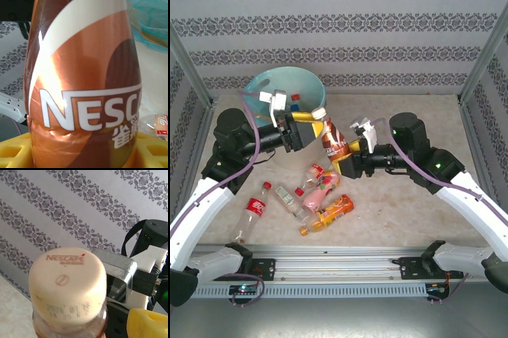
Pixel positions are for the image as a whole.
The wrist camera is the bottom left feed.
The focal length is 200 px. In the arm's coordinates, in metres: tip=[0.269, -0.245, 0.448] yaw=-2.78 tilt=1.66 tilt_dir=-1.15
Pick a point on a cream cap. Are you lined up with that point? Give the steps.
Cream cap: at (67, 281)
Going straight down, the gripper lands at: (60, 317)
Gap right in the picture ≈ -0.013 m (measured in the arm's xy plane; from this camera angle, the point appears right of the landing spot)
Gap up in the picture ≈ -0.011 m (measured in the arm's xy plane; from this camera angle, the point appears above the landing spot)
Picture right, in the arm's axes = (cos(yaw), sin(yaw)) = (cos(-2.78), sin(-2.78)) = (-0.935, -0.354)
Picture up, in the arm's axes = (-sin(yaw), cos(yaw)) = (0.354, -0.935)
Move = gap right × picture right + gap up × picture up = -0.013 × (-0.935, -0.354) + (-0.011) × (0.354, -0.935) = (0.008, 0.015) m
New position = tip + move = (0.269, -0.245) + (0.008, 0.015) = (0.277, -0.230) m
Length of the move = √(0.008² + 0.015²) = 0.017 m
Lined up (within 0.02 m)? 0.017 < 0.02, so yes
